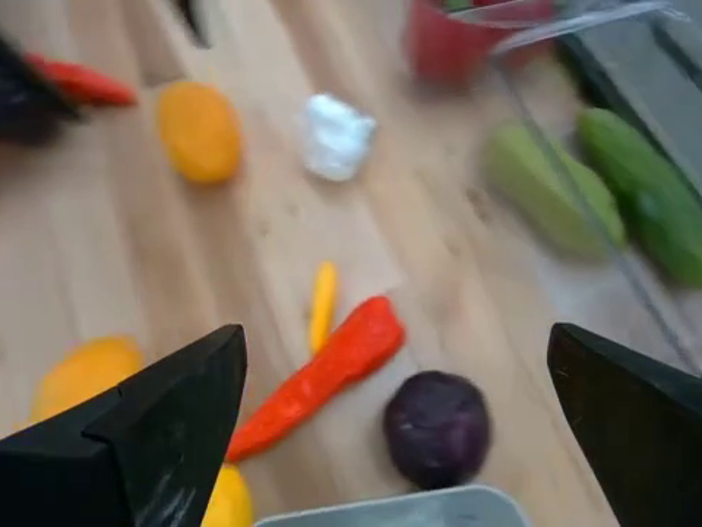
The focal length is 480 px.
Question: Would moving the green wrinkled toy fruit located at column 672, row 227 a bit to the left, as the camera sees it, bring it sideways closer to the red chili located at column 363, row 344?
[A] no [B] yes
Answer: [B]

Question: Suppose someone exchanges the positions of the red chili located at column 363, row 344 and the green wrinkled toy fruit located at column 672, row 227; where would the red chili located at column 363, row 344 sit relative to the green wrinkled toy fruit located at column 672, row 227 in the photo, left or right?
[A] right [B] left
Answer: [A]

